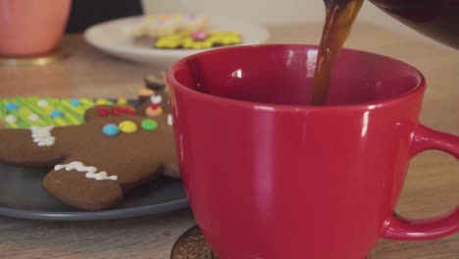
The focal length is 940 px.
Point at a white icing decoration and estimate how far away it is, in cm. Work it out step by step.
Position in the image: (85, 170)
Edge pixels: (56, 165), (117, 179)
Span in the image = √((117 - 56)² + (179 - 165)²) = 63 px
True span ≈ 3.0 cm
Distance from the camera = focal length · true span / span in the image = 940 · 3.0 / 63 = 44.8 cm
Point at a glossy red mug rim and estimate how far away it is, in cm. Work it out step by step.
Position in the image: (291, 107)
Edge pixels: (166, 76), (425, 87)
Span in the image = √((425 - 166)² + (87 - 76)²) = 259 px
True span ≈ 10.7 cm
Distance from the camera = focal length · true span / span in the image = 940 · 10.7 / 259 = 38.8 cm
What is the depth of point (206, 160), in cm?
38.5
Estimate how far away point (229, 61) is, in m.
0.45
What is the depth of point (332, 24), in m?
0.42
